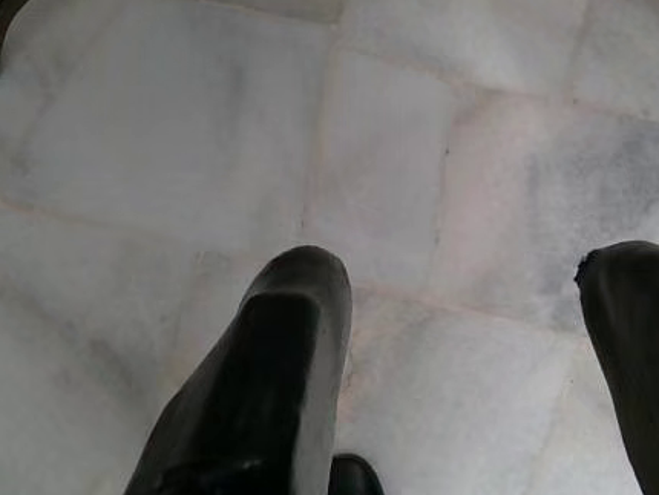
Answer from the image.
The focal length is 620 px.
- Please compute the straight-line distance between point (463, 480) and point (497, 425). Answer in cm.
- roughly 6.5 centimeters
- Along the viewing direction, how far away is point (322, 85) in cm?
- Roughly 71.5 centimeters from the viewpoint.
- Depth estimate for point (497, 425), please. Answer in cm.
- It's 62.5 centimeters away.
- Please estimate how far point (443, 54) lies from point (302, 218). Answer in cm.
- Estimated: 25.3 centimeters.
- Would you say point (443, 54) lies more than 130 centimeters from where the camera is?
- Nope.
